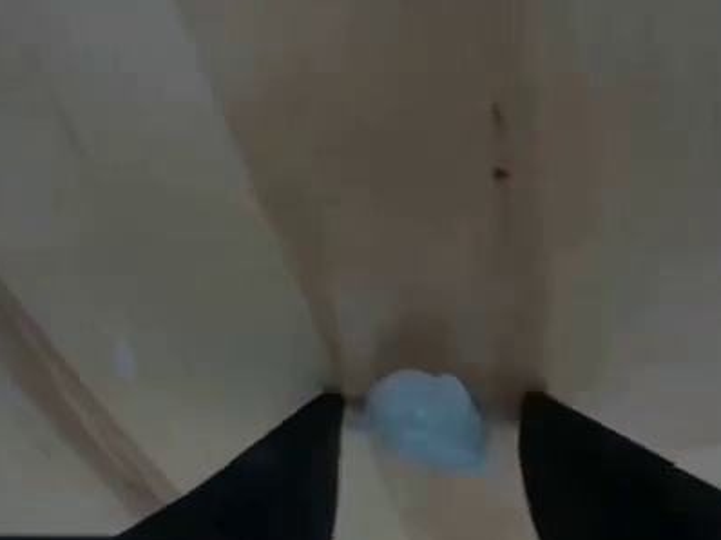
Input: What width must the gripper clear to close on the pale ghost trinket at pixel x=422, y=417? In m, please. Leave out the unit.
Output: 0.021
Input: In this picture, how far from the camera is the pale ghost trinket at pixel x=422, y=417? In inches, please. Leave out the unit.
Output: 3.8
